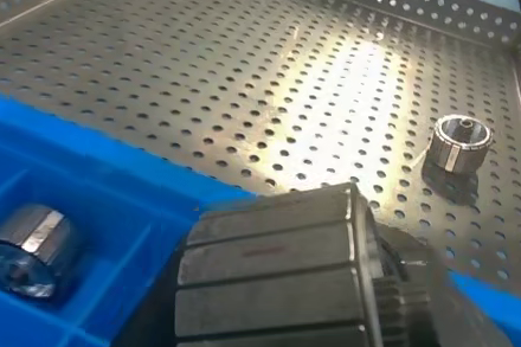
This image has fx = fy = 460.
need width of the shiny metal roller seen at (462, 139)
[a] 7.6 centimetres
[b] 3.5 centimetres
[b] 3.5 centimetres
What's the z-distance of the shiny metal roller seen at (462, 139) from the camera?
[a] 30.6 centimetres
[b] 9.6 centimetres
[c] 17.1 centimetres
[a] 30.6 centimetres
